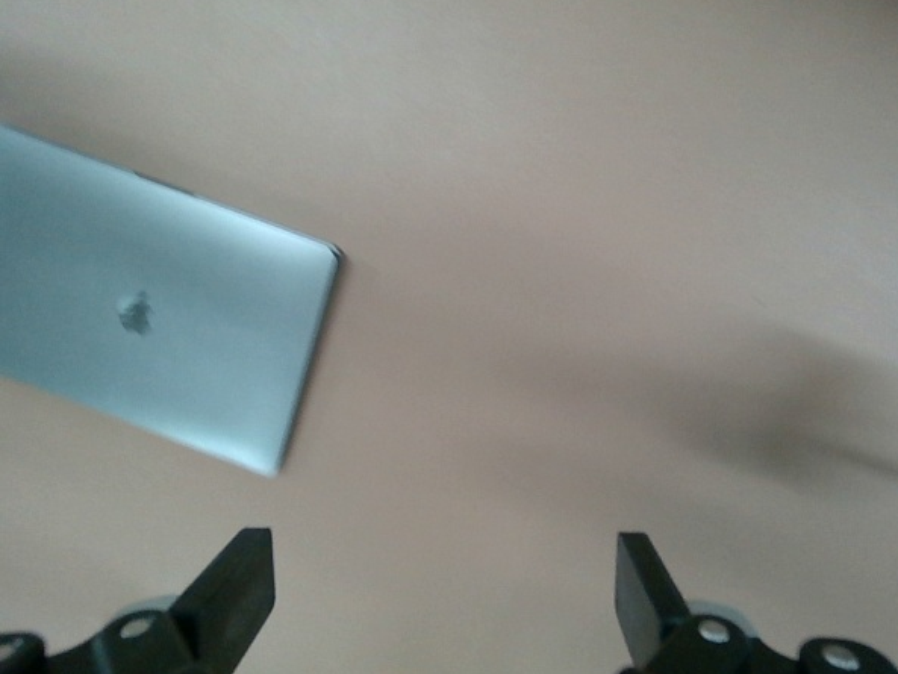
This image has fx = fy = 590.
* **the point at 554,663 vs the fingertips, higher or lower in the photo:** lower
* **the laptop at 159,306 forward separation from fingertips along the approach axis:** 34 centimetres
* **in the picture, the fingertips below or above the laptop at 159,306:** below
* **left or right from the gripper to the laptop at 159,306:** left
